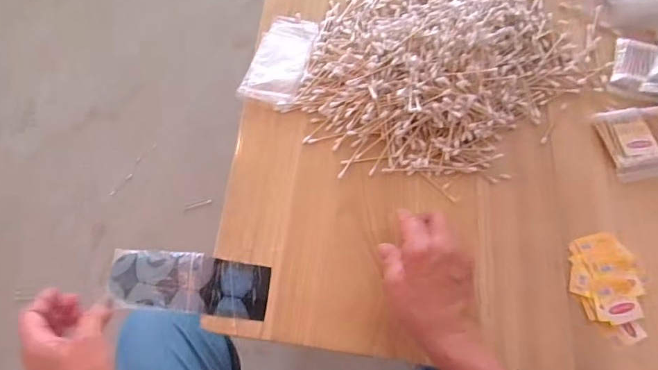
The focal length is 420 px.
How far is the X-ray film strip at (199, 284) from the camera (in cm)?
46.9
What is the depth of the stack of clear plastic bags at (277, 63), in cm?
57.5
